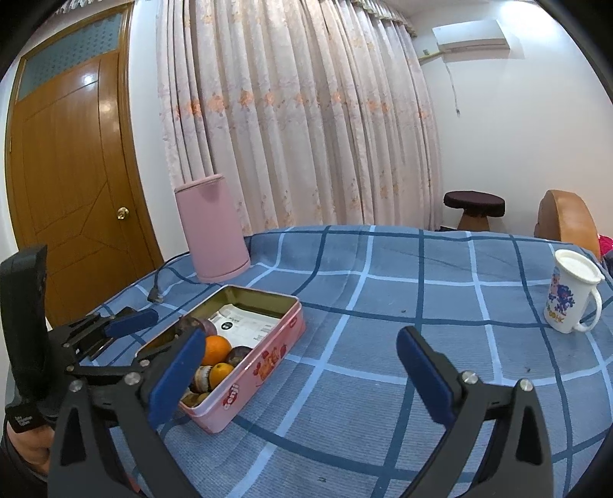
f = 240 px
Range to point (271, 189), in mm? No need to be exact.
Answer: 1194 millimetres
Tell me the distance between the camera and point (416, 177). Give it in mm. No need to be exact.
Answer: 1910 millimetres
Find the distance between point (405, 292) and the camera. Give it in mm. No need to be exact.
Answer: 350 millimetres
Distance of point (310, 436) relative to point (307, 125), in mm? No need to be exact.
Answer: 1407 millimetres
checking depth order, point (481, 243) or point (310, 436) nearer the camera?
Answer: point (310, 436)
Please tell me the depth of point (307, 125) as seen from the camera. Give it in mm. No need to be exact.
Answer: 1203 millimetres
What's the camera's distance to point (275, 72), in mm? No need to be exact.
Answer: 1046 millimetres
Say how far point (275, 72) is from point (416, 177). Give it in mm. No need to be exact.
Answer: 1549 millimetres
